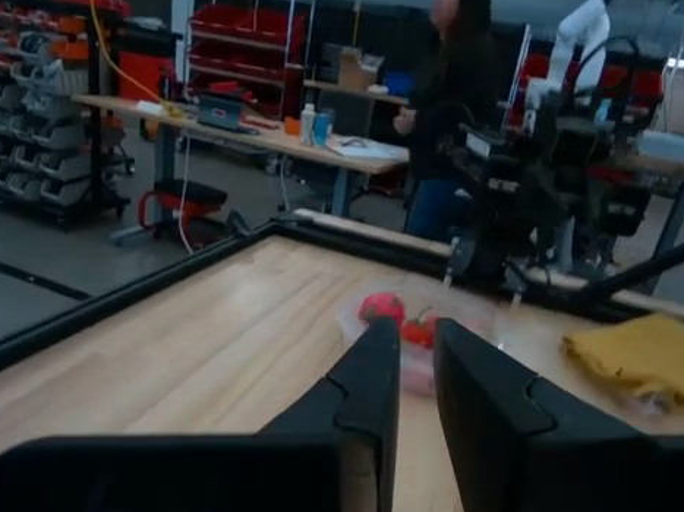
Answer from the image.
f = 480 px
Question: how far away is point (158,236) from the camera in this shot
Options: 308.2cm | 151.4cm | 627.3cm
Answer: 308.2cm

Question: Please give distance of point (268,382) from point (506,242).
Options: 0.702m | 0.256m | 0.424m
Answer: 0.424m

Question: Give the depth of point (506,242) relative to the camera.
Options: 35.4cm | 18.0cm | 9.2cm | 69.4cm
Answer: 69.4cm

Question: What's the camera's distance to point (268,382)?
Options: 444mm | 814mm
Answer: 444mm

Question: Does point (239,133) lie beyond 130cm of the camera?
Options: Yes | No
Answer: Yes

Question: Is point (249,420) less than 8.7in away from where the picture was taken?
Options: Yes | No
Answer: No

